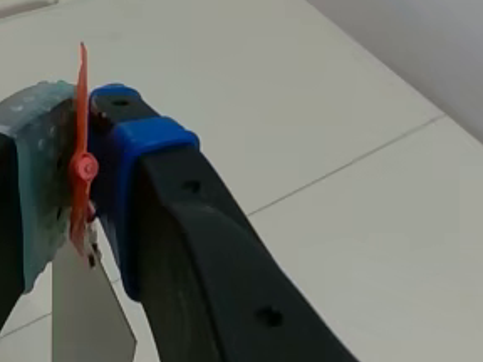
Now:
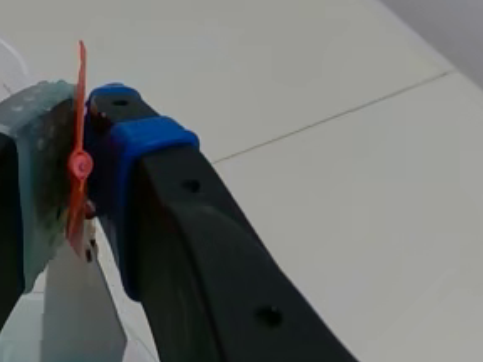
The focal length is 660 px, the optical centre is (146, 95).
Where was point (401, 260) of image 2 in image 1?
[399, 317]
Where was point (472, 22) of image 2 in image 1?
[464, 57]
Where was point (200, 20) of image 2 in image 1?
[195, 86]
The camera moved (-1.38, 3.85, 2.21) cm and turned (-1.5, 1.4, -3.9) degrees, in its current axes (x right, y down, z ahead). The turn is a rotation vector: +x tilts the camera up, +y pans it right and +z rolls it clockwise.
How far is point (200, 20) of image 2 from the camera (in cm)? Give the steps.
In image 1: (195, 86)
Lens distortion: small
With the camera's turn undone = (195, 86) rotated by (1.5, -1.4, 3.9) degrees = (180, 72)
Disparity in y = 72 − 20 = 52 px
Pixels from centre = 72 − 95 = -23 px
Depth = (focal length × move down − pixels from centre × move ahead) / disparity = (660 × 3.85 − (-23) × 2.21) / 52 = (2541 − (-50.83)) / 52 = 2591.83 / 52 = 49.8 cm
